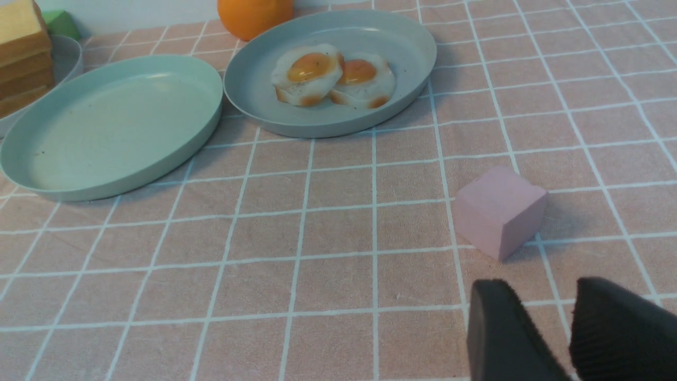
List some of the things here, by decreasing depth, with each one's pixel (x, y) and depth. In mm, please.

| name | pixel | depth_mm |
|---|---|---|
| green block | [59, 22] | 550 |
| white bowl | [66, 54] | 522 |
| bread slice | [44, 77] | 463 |
| bread slice | [8, 106] | 460 |
| bread slice | [40, 61] | 451 |
| gray plate | [410, 50] | 441 |
| light green plate | [115, 129] | 423 |
| fried egg | [303, 75] | 419 |
| fried egg | [367, 80] | 414 |
| pink cube | [499, 211] | 253 |

